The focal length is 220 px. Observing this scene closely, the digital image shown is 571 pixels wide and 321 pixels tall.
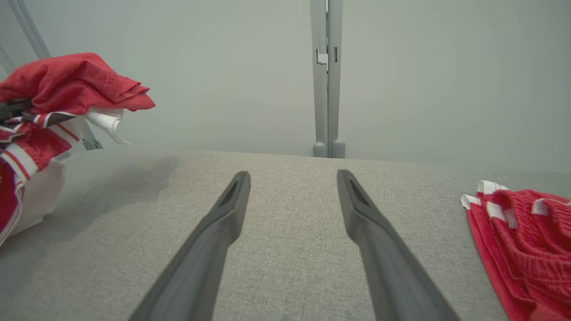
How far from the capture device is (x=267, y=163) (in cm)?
36.8

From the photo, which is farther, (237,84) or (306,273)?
(237,84)

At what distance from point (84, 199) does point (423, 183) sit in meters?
0.48

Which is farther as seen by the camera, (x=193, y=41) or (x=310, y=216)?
(x=193, y=41)

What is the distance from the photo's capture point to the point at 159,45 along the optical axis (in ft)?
2.07

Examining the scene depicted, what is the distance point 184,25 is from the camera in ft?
1.92

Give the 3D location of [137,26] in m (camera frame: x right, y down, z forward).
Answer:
(-0.429, -0.385, 0.615)

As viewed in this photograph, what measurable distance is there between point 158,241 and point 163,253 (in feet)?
0.07

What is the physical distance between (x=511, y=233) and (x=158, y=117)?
0.90 metres

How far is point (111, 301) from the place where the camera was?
0.18 m

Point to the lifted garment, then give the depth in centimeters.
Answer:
(67, 84), 22.3 centimeters

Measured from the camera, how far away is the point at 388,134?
0.62 metres

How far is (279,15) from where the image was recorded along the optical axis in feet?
1.72

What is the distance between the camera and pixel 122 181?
1.149 ft

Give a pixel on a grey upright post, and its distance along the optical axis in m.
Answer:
(332, 80), 0.582 m

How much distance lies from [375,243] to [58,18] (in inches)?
42.36

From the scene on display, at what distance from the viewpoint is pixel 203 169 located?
1.190 ft

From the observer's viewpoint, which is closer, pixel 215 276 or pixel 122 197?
pixel 215 276

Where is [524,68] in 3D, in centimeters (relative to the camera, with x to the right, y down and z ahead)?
(54.2, -20.7, 46.7)
